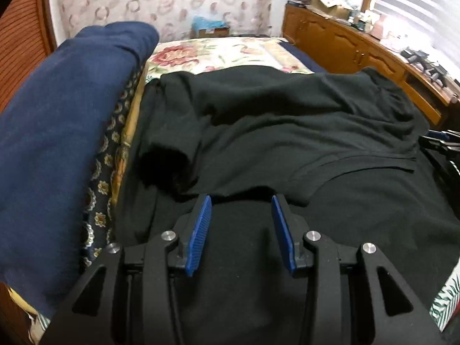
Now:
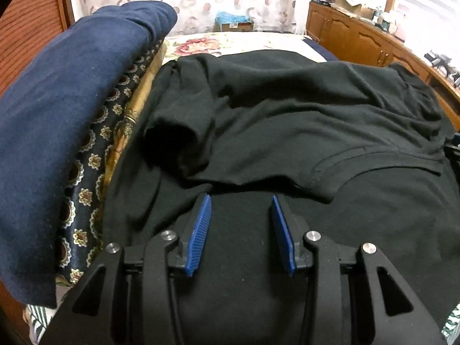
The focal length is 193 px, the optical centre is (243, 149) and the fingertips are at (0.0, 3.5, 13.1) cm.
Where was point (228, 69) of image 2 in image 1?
[209, 88]
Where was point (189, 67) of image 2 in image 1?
[173, 87]
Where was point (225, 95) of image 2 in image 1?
[207, 114]
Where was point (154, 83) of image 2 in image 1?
[142, 105]
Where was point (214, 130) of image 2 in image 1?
[201, 149]
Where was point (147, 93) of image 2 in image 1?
[137, 115]
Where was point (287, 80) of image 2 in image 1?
[263, 96]
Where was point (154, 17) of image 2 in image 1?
[139, 42]
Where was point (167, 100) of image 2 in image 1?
[156, 123]
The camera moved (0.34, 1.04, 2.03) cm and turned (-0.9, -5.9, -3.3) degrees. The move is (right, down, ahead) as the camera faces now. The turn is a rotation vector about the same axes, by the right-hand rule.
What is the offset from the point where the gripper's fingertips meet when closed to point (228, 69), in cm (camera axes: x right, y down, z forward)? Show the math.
In image 1: (209, 88)
Lens distortion: too large to triangulate
Depth: about 17.8 cm
Right of the camera: about -1.4 cm
Down from the camera: about -7.9 cm
Offset = (right, down, depth) - fingertips = (-1.4, -7.9, 17.8) - (0.0, 3.5, 13.1) = (-1.4, -11.4, 4.7) cm
Between the fingers? no
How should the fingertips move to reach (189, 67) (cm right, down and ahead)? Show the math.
In image 1: (173, 87)
Lens distortion: too large to triangulate
Depth: about 18.8 cm
Right of the camera: about -5.8 cm
Down from the camera: about -8.8 cm
Offset = (right, down, depth) - fingertips = (-5.8, -8.8, 18.8) - (0.0, 3.5, 13.1) = (-5.8, -12.3, 5.7) cm
Between the fingers? no
